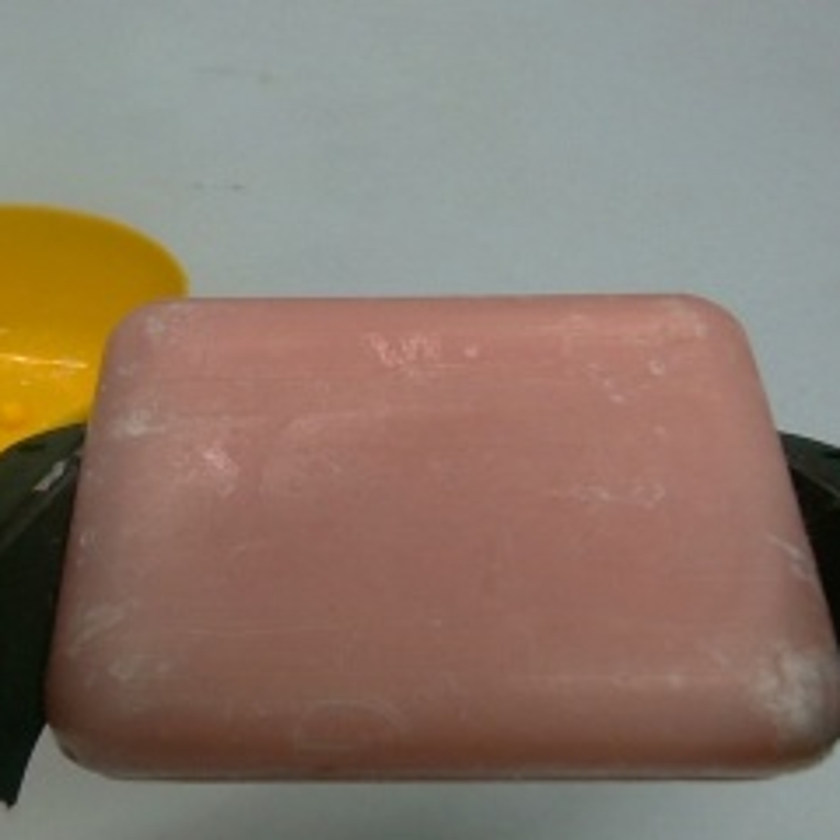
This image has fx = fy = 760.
> Does the pink soap bar located at 439,568 measure less than 80 millimeters from side to side?
A: No
B: Yes
B: Yes
> I'd like the real length of the pink soap bar located at 439,568, please.
A: 36 millimeters
B: 71 millimeters
B: 71 millimeters
